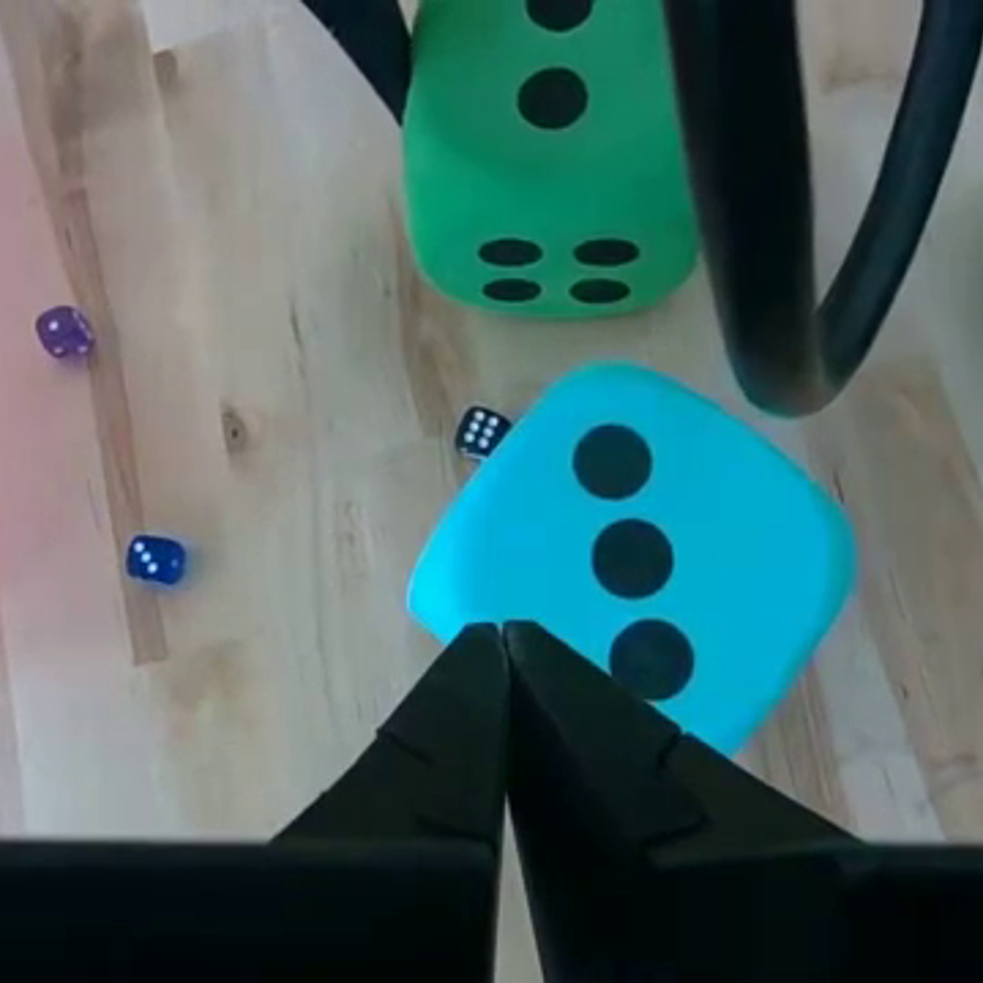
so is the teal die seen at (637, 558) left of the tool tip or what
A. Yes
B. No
B. No
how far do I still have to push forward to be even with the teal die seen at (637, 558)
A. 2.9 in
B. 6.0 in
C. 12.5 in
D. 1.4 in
A. 2.9 in
